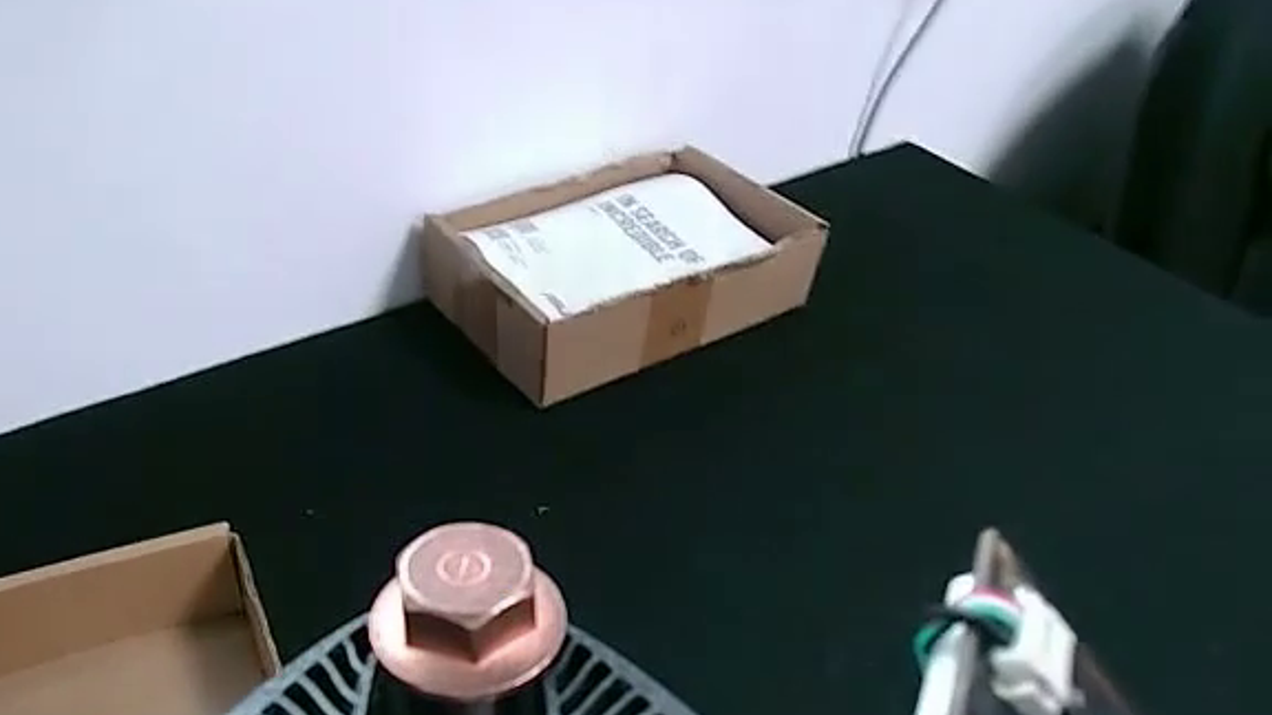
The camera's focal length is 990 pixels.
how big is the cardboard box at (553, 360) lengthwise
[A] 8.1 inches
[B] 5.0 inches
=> A
